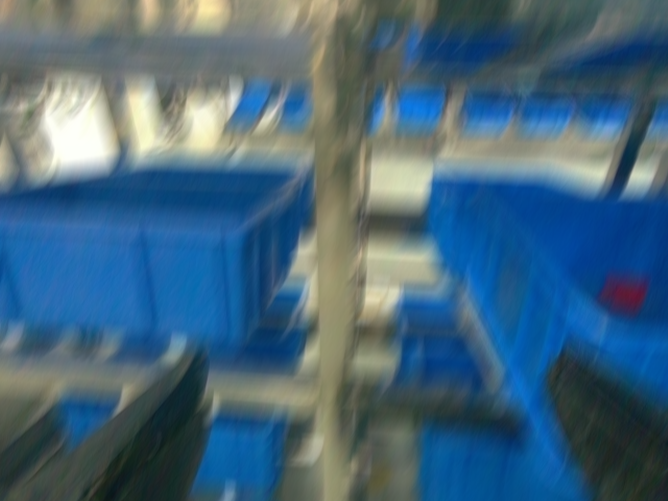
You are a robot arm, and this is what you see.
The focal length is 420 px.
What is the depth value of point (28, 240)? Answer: 0.513 m
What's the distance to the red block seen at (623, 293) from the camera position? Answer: 0.651 m
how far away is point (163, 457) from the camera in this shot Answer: 0.080 m
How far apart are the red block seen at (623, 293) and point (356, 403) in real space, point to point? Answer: 0.464 m
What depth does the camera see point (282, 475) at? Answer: 0.903 m
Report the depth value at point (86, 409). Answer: 0.770 m
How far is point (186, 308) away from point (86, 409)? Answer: 0.424 m
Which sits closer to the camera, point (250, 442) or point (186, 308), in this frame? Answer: Point (186, 308)
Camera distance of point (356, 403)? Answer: 0.489 m
